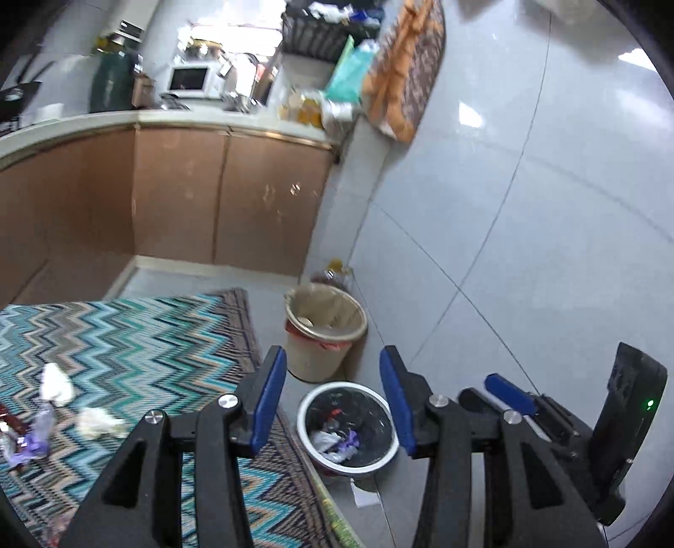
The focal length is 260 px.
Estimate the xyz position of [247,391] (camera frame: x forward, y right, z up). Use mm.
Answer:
(84, -31, -39)

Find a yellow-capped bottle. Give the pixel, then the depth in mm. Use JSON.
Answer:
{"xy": [334, 269], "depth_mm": 995}

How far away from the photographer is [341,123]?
0.806m

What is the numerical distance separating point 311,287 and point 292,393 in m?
0.387

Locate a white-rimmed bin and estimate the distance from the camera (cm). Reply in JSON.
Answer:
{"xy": [348, 427], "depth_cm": 65.1}

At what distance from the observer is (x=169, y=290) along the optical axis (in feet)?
3.463

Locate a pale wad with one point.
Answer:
[98, 423]

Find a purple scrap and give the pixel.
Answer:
(29,445)

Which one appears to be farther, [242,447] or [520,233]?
[520,233]

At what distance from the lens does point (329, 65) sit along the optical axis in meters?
1.164

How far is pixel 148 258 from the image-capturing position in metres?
1.076

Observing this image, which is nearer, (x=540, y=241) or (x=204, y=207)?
(x=540, y=241)

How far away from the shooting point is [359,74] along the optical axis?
25.54 inches

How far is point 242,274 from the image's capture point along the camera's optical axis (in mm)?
1250

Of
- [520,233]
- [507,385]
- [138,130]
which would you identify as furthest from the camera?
[138,130]

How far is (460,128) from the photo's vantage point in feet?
1.620

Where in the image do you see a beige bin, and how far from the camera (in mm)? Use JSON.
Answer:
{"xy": [324, 331], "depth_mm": 778}

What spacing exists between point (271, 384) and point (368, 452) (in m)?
0.643

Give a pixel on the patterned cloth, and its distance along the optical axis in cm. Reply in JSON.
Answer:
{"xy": [139, 337], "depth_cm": 32.1}

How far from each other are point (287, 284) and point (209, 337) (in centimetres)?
96.2

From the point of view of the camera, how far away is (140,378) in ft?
0.888

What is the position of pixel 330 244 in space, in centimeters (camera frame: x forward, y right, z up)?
(105.0, -1.2, 16.1)

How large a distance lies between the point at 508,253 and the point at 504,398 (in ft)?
0.971
